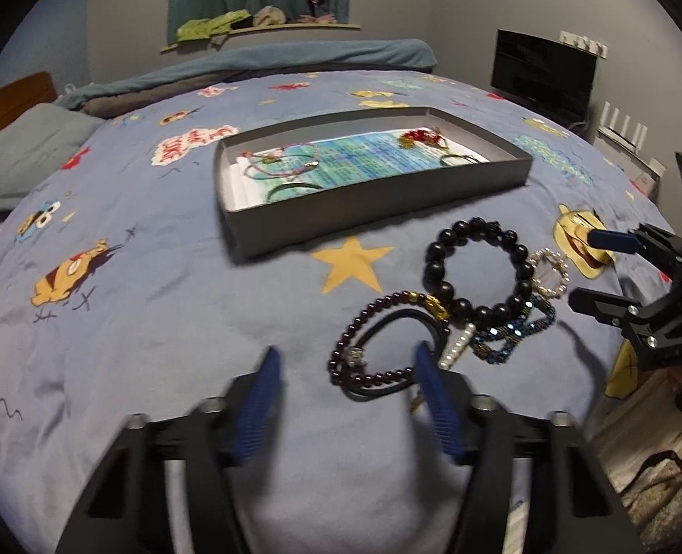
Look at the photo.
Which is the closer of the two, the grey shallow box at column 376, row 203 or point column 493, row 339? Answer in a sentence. Point column 493, row 339 is closest.
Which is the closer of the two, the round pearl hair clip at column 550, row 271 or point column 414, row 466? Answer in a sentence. Point column 414, row 466 is closest.
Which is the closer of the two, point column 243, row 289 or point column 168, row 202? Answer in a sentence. Point column 243, row 289 is closest.
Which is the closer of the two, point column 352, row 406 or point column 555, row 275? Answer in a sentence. Point column 352, row 406 is closest.
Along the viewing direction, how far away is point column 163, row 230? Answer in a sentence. Point column 163, row 230 sits about 7.9in away.
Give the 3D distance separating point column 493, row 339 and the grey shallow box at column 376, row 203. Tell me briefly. Looks like 4.6in.
